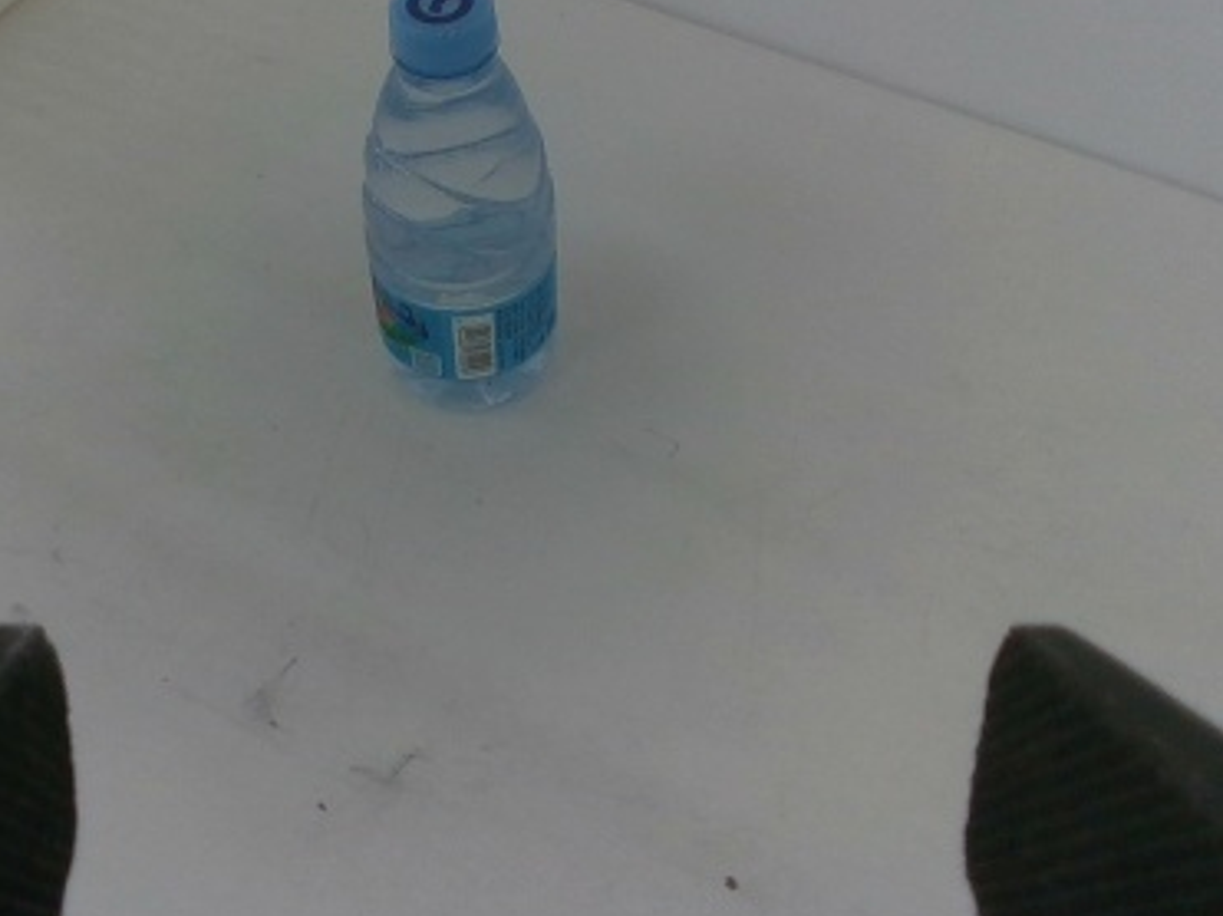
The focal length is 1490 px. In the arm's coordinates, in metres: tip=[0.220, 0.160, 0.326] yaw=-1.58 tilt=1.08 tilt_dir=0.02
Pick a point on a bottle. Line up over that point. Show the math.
Bottle: at (459, 196)
Spot straight below the gripper: below the picture
Gap right in the picture ≈ -0.015 m
Gap up in the picture ≈ 0.282 m
Picture right, in the arm's axes = (cos(yaw), sin(yaw)) = (cos(-1.58), sin(-1.58)) = (-0.009, -1.000)
Picture up, in the arm's axes = (-sin(yaw), cos(yaw)) = (1.000, -0.009)
Move = gap right * picture right + gap up * picture up = -0.015 * (-0.009, -1.000) + 0.282 * (1.000, -0.009) = (0.282, 0.012) m
New position = tip + move = (0.220, 0.160) + (0.282, 0.012) = (0.502, 0.172) m
Distance to move = sqrt(0.282^2 + 0.012^2) = 0.282 m
Lined up before moving (within 0.02 m)? 0.282 >= 0.02, so no
